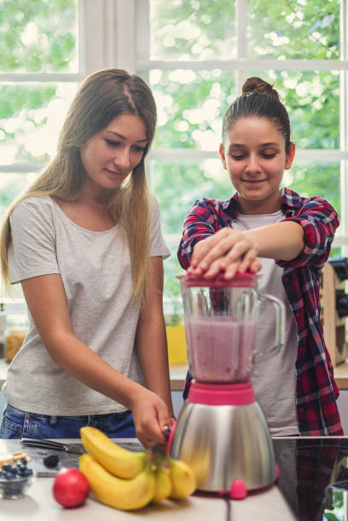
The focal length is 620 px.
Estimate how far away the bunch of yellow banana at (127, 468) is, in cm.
80.3
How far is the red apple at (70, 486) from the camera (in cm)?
80.3
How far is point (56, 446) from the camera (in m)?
1.041
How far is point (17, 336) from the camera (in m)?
2.268
